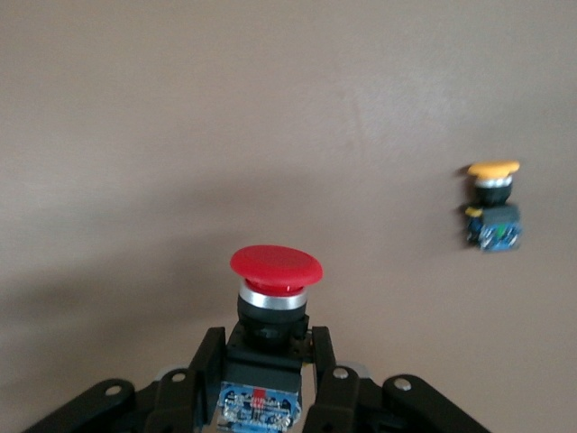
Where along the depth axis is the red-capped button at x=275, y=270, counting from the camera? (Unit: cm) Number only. 13.9
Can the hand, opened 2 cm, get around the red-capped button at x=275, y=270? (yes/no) No.
